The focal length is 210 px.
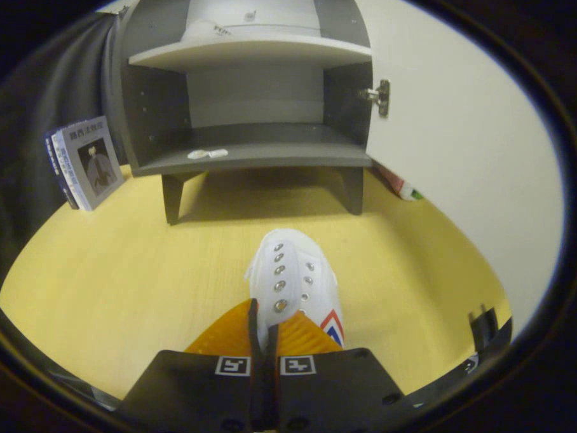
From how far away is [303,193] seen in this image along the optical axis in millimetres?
421

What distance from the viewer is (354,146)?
324 millimetres

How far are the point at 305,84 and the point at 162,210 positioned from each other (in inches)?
19.14

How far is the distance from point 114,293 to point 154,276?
2.83 inches

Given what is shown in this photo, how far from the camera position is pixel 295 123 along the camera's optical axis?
1.612 feet

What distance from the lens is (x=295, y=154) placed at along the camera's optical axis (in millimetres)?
270

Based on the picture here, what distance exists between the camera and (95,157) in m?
0.33

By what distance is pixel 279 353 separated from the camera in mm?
79

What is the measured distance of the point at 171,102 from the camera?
1.012 ft

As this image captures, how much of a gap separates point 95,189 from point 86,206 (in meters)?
0.06

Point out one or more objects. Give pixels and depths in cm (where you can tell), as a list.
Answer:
- small white scrap (204, 153): 26.8 cm
- grey shoe cabinet (250, 155): 26.2 cm
- white shoe (295, 279)
- yellow floor (120, 282): 21.0 cm

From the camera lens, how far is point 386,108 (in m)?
0.21

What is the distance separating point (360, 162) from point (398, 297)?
217mm

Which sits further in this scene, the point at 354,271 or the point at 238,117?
the point at 238,117

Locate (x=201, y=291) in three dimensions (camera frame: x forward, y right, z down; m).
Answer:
(0.222, -0.103, 0.105)

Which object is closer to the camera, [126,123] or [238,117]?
[126,123]

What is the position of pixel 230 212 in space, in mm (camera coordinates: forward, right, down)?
(362, -102, -9)

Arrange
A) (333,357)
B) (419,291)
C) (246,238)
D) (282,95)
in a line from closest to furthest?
1. (333,357)
2. (419,291)
3. (246,238)
4. (282,95)
